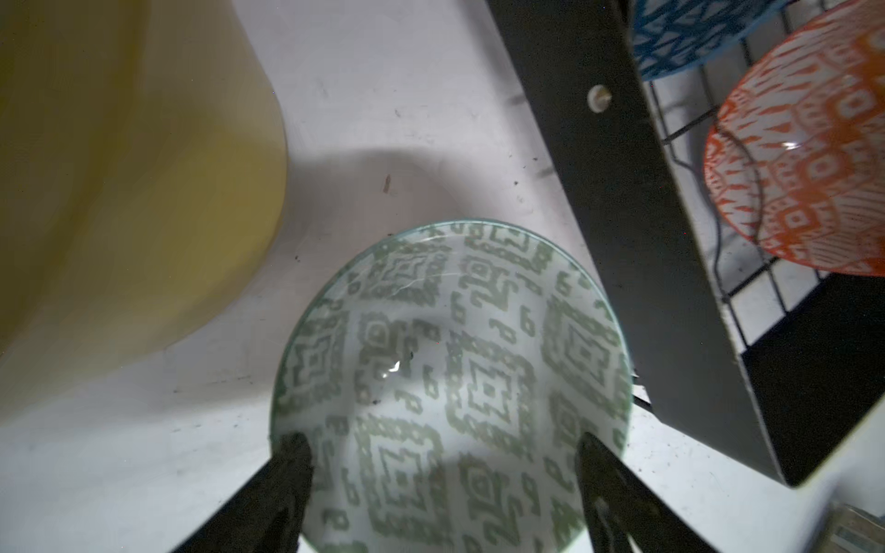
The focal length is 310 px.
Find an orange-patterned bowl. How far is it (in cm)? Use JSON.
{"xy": [794, 160], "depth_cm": 18.0}
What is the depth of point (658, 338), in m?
0.133
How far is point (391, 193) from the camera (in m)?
0.147
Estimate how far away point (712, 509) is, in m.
0.210
